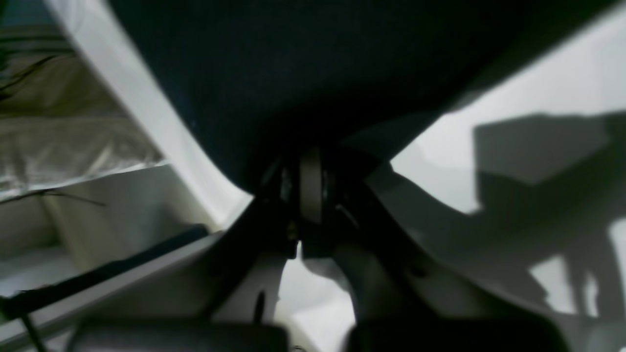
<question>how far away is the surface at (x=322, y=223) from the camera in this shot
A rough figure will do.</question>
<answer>~93 millimetres</answer>
